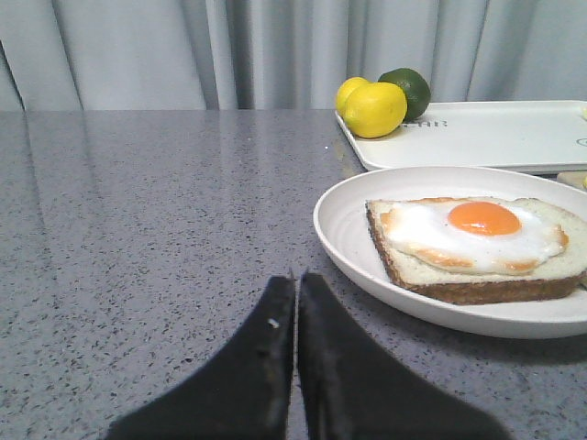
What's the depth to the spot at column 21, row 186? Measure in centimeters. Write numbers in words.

forty-two centimetres

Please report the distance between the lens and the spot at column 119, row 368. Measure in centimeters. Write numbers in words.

twenty-one centimetres

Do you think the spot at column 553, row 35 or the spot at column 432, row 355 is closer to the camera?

the spot at column 432, row 355

